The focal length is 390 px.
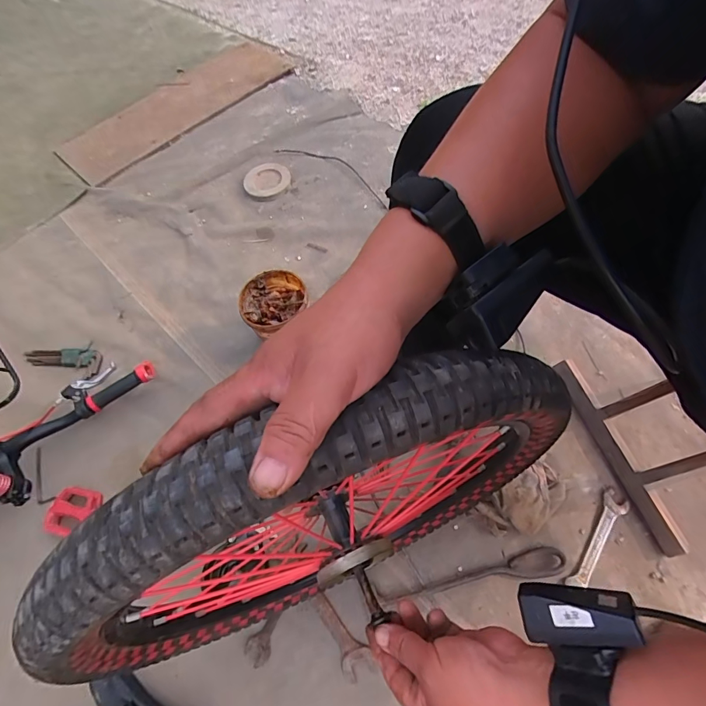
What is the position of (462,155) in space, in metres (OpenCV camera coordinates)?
(0.065, -0.117, 0.234)

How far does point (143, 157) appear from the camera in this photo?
117.2 cm

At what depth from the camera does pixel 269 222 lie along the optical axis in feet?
3.241

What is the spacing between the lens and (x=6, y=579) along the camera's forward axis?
648mm

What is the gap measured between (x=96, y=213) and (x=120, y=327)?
41.0 centimetres

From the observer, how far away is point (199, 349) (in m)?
0.818

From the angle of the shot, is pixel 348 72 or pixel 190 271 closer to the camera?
pixel 190 271

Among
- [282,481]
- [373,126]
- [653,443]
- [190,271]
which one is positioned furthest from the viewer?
[373,126]

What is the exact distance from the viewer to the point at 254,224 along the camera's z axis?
98.9cm

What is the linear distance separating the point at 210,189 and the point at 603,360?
102.3 cm

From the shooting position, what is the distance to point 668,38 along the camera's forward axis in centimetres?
19.6

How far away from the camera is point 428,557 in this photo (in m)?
0.604

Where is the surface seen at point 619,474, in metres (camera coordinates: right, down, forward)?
(0.423, 0.192, 0.627)

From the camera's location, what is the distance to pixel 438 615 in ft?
1.165

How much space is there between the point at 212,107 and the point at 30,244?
719mm

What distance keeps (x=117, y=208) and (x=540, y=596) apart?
1221 mm

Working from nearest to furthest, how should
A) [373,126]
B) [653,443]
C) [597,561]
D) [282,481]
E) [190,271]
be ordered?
[282,481], [597,561], [653,443], [190,271], [373,126]

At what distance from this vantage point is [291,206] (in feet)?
3.319

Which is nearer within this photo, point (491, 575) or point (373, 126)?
point (491, 575)

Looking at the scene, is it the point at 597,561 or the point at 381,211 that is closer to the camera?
the point at 597,561

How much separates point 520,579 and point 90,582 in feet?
1.912

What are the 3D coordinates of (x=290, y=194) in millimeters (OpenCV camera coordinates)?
(-164, -414, 1032)

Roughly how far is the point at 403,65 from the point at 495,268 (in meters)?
1.297
